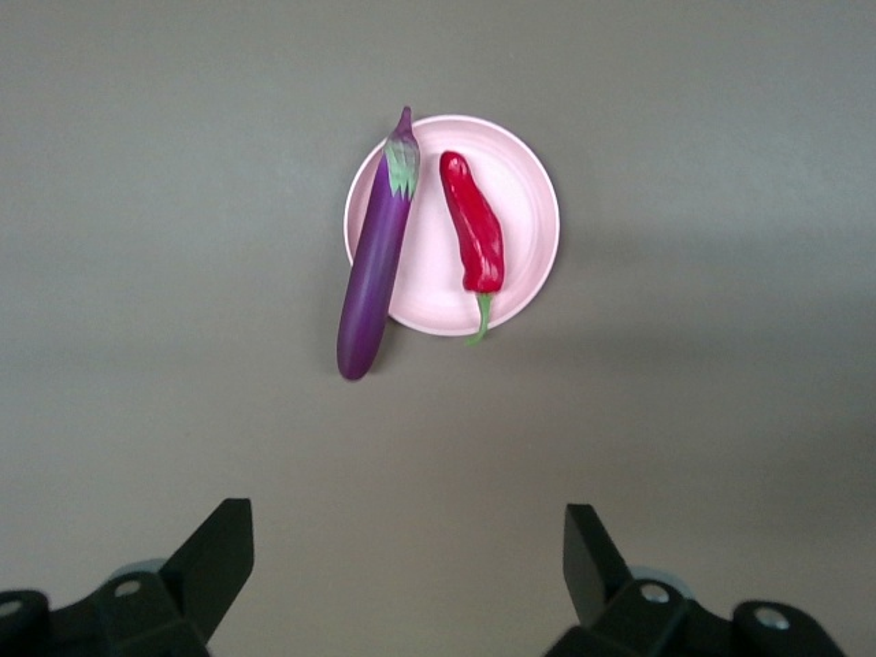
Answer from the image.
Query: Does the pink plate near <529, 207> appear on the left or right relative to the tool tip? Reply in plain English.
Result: For alignment with the pink plate near <529, 207>, the direction of travel is right.
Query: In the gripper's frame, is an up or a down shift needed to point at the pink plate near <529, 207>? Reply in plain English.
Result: To aim directly at the pink plate near <529, 207>, the end effector must shift, in its own frame, up.
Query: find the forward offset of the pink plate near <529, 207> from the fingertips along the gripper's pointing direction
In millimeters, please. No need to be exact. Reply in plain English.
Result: The remaining forward travel before the fingers are even with the pink plate near <529, 207> is 352 millimeters.
